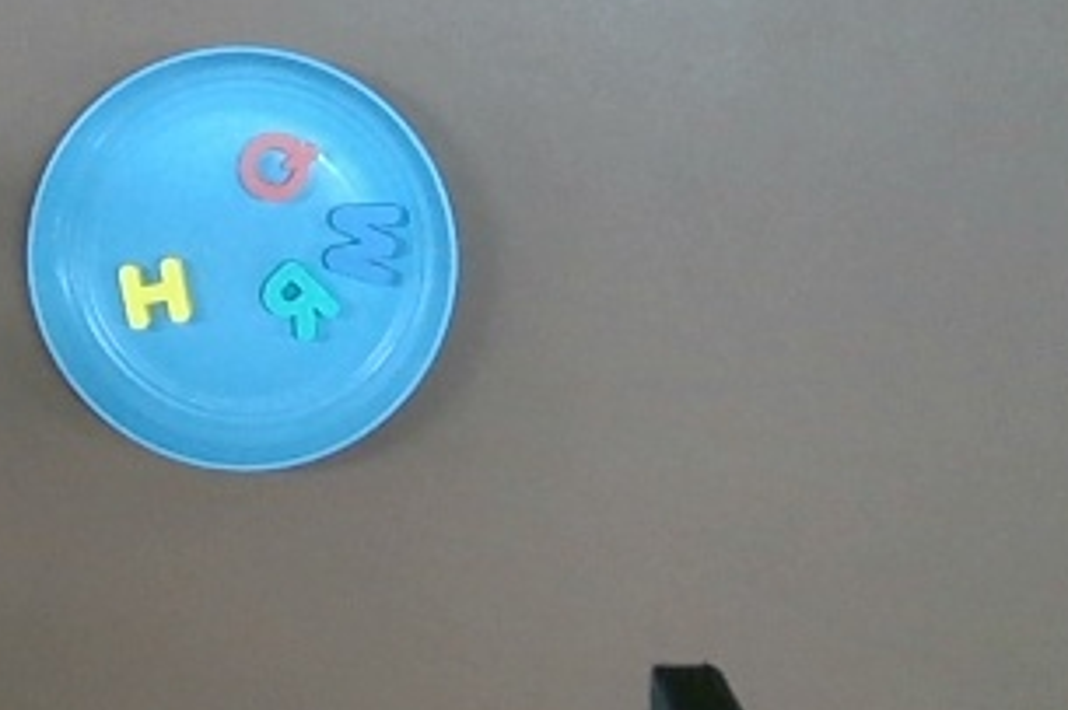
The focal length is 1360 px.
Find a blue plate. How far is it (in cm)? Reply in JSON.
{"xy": [239, 250], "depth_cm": 64.1}
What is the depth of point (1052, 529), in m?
0.650
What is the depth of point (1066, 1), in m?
0.623
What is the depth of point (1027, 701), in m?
0.660
